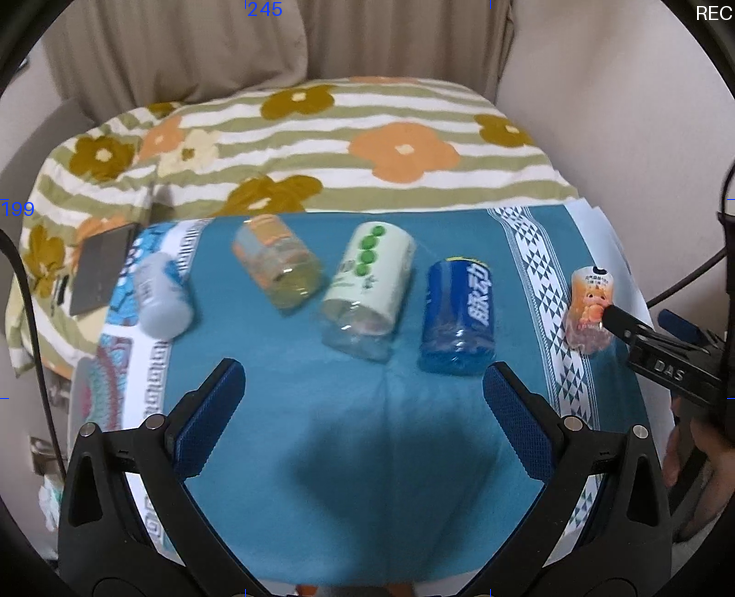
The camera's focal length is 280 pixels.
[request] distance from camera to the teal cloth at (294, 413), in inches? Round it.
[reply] 9 in
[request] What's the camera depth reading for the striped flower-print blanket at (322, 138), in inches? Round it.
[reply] 28 in
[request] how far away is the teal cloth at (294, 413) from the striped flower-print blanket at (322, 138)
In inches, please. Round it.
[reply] 28 in
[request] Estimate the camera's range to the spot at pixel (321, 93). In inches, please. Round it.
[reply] 32 in
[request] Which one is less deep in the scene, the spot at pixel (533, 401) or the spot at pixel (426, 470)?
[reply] The spot at pixel (533, 401)
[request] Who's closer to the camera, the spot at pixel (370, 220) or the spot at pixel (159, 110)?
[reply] The spot at pixel (370, 220)
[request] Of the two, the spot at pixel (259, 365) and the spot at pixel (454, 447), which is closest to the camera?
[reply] The spot at pixel (454, 447)
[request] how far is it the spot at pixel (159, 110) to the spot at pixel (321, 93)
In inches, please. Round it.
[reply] 33 in
